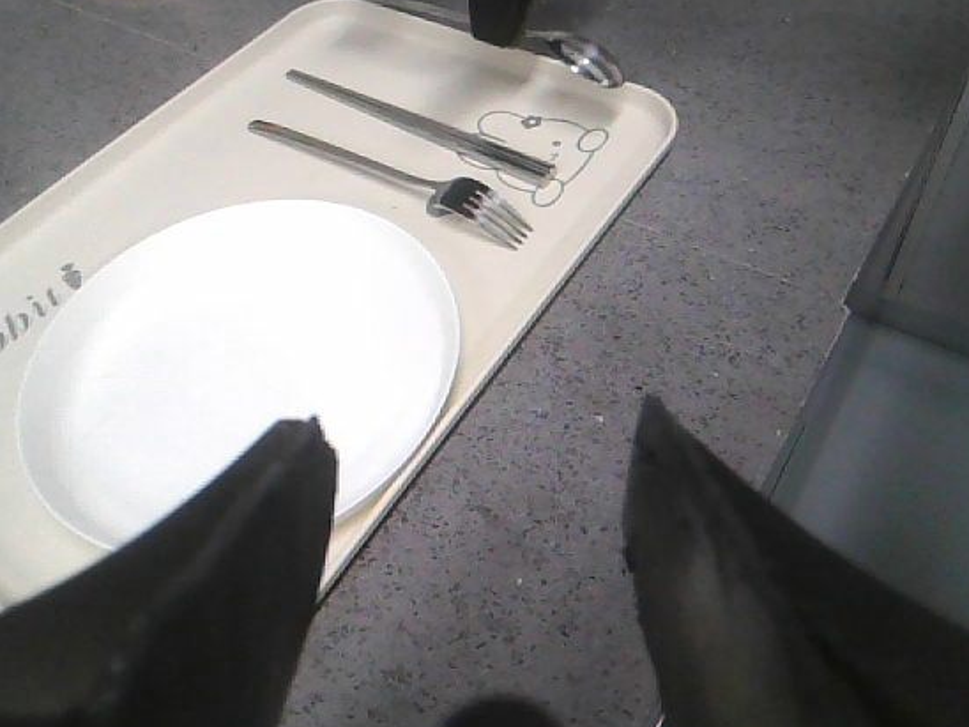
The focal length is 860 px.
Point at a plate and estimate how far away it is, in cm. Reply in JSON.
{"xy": [257, 313], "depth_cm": 40.0}
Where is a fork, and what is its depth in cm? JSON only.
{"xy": [465, 197], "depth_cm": 43.4}
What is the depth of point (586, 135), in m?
0.468
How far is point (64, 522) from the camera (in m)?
0.316
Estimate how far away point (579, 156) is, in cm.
45.7
